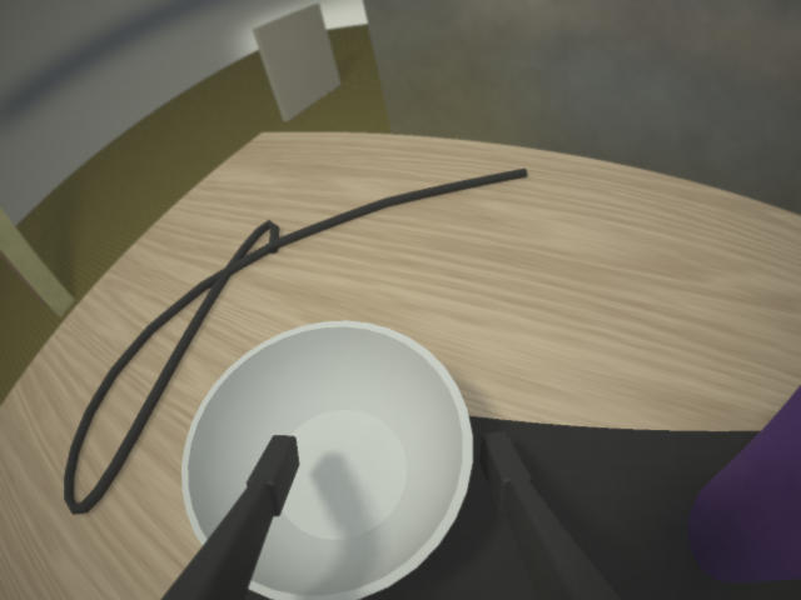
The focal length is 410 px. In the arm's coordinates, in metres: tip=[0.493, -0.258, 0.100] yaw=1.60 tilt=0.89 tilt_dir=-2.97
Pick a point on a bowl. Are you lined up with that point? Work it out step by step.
Bowl: at (352, 451)
Where the gripper would land if lowered straight down: (396, 464)
Offset right in the picture ≈ -0.018 m
Offset up in the picture ≈ 0.007 m
Picture right, in the arm's axes = (cos(yaw), sin(yaw)) = (cos(1.60), sin(1.60)) = (-0.029, 1.000)
Picture up, in the arm's axes = (-sin(yaw), cos(yaw)) = (-1.000, -0.029)
Move = offset right × picture right + offset up × picture up = -0.018 × (-0.029, 1.000) + 0.007 × (-1.000, -0.029) = (-0.006, -0.018) m
Goal = tip + move = (0.493, -0.258) + (-0.006, -0.018) = (0.487, -0.276) m
Length of the move = √((-0.006)² + (-0.018)²) = 0.019 m
Lined up (within 0.02 m)? 0.019 < 0.02, so yes
